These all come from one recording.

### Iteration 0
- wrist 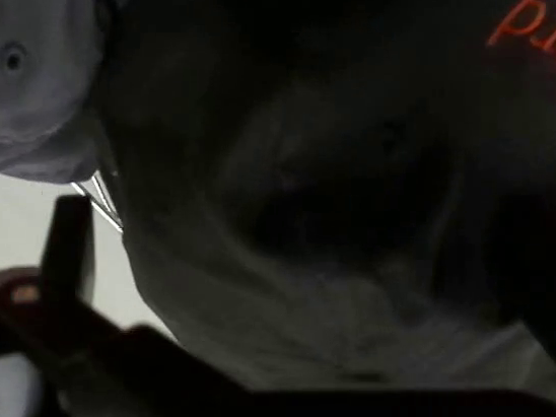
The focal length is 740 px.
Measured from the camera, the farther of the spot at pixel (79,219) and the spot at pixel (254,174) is the spot at pixel (254,174).
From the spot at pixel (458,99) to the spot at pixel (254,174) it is 5.0 cm.

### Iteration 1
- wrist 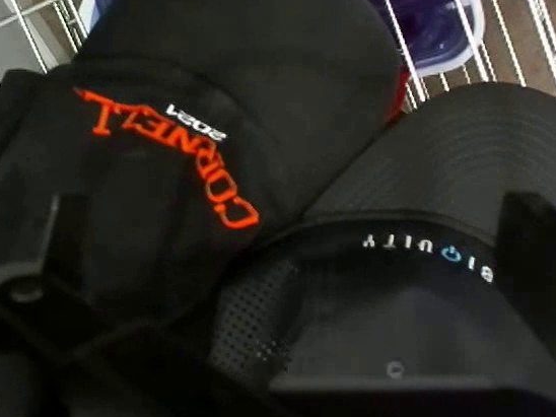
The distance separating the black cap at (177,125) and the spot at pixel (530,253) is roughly 22.6 cm.
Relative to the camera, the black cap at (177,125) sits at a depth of 35.5 cm.
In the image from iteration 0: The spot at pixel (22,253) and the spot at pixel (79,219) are 61.6 cm apart.

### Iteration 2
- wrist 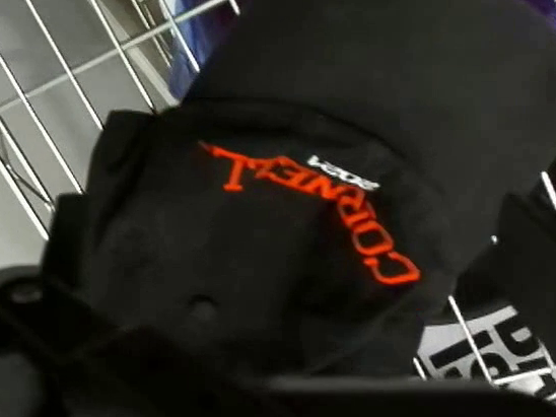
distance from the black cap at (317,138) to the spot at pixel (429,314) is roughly 10.9 cm

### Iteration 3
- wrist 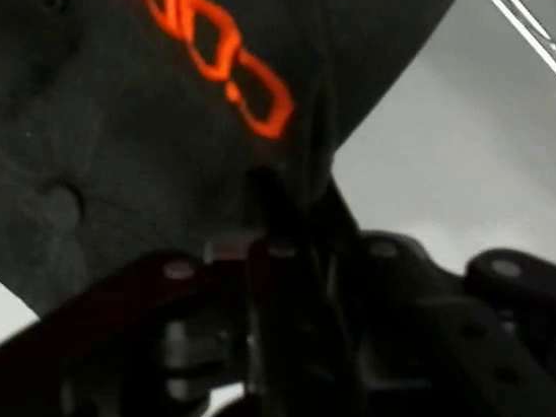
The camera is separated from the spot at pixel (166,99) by 17.2 cm.

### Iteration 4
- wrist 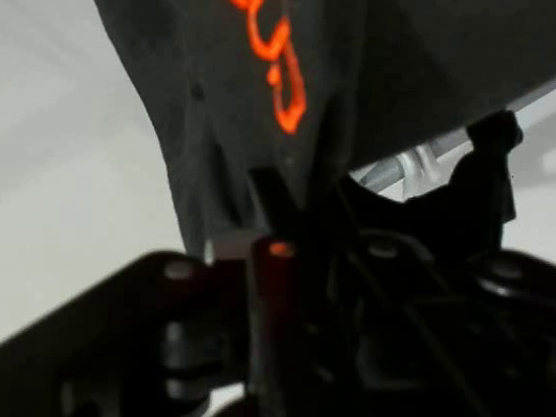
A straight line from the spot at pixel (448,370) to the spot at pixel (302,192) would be 6.8 cm long.
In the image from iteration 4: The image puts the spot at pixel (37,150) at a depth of 74.0 cm.
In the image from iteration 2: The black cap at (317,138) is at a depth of 30.4 cm.
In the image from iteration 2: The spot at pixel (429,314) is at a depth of 36.1 cm.
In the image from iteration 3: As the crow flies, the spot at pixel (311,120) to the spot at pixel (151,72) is 4.3 cm.
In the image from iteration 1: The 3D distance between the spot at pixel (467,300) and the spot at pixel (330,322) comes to 5.7 cm.
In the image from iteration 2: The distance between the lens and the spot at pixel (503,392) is 10.4 cm.
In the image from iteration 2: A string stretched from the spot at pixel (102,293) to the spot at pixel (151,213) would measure 7.4 cm.
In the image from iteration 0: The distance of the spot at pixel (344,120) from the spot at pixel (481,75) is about 3.2 cm.
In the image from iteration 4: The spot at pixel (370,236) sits 14.1 cm from the camera.
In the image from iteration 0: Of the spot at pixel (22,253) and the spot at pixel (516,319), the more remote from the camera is the spot at pixel (22,253).
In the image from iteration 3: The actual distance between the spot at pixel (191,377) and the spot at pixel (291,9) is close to 7.6 cm.
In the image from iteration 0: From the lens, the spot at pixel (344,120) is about 18.0 cm away.
